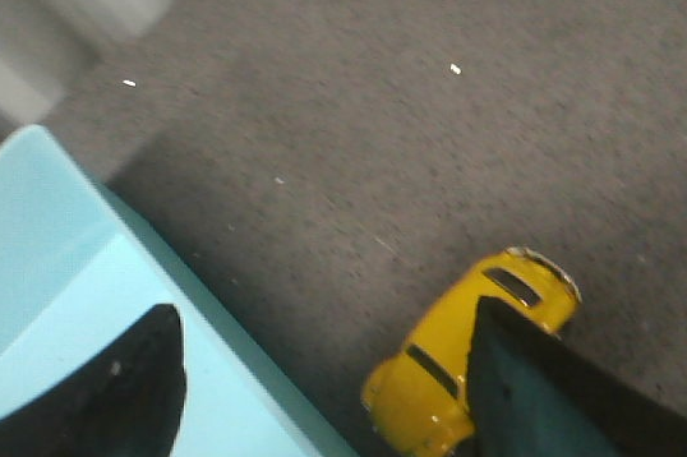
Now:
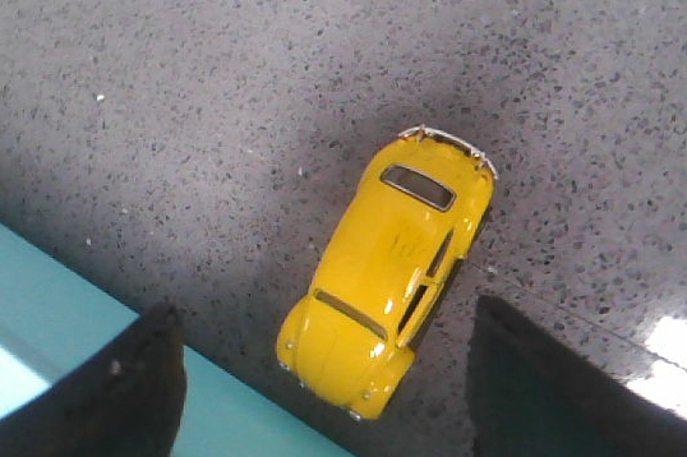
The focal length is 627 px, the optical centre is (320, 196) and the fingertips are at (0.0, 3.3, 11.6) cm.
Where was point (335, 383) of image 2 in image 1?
[404, 429]
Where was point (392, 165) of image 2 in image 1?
[495, 267]
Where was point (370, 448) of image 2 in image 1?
out of view
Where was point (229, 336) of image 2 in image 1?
[323, 379]
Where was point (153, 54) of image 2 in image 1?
[327, 158]
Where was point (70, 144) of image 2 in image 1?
[246, 209]
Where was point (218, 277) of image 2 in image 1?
[328, 330]
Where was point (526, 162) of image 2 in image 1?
[608, 298]
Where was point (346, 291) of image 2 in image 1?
[435, 351]
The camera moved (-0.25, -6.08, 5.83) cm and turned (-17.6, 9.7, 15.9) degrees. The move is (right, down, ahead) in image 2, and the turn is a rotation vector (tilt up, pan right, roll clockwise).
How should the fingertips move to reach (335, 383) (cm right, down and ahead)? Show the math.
Same point in image 1: (404, 429)
Lens distortion: small
Corrected for the turn = (404, 429) rotated by (17.6, -9.7, -15.9) degrees = (327, 212)
Disparity in y = 212 - 383 = -171 px
Pixels from centre = 212 - 196 = 16 px
Depth = (focal length * move down - pixels from centre * move ahead) / disparity = (627 * (-6.08) - 16 * 5.83) / (-171) = (-3812.16 - 93.28) / (-171) = -3905.44 / (-171) = 22.8 cm
Right of the camera = (x - centre x) * depth / focal length = (335 - 320) * 22.8 / 627 = 0.5 cm
Down from the camera = (y - centre y) * depth / focal length = (383 - 196) * 22.8 / 627 = 6.8 cm
Offset = (right, down, depth) - fingertips = (0.5, 6.8, 22.8) - (0.0, 3.3, 11.6) = (0.5, 3.5, 11.2) cm
If I closed now, would that point be between the fingertips? no
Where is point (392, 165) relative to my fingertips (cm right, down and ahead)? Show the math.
Same point in image 1: (495, 267)
Lens distortion: small
Corrected for the turn = (495, 267) rotated by (17.6, -9.7, -15.9) degrees = (374, 39)
Disparity in y = 39 - 165 = -126 px
Pixels from centre = 39 - 196 = -157 px
Depth = (focal length * move down - pixels from centre * move ahead) / disparity = (627 * (-6.08) - (-157) * 5.83) / (-126) = (-3812.16 - (-915.31)) / (-126) = -2896.85 / (-126) = 23.0 cm
Right of the camera = (x - centre x) * depth / focal length = (392 - 320) * 23.0 / 627 = 2.6 cm
Down from the camera = (y - centre y) * depth / focal length = (165 - 196) * 23.0 / 627 = -1.1 cm
Offset = (right, down, depth) - fingertips = (2.6, -1.1, 23.0) - (0.0, 3.3, 11.6) = (2.6, -4.4, 11.4) cm
If I closed now, would that point be between the fingertips? no
